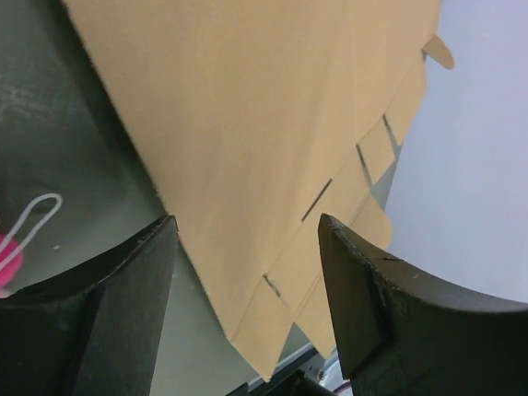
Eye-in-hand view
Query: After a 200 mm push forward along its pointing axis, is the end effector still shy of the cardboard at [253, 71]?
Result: No
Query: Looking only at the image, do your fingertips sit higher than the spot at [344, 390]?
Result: Yes
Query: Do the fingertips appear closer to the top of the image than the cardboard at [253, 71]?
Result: No
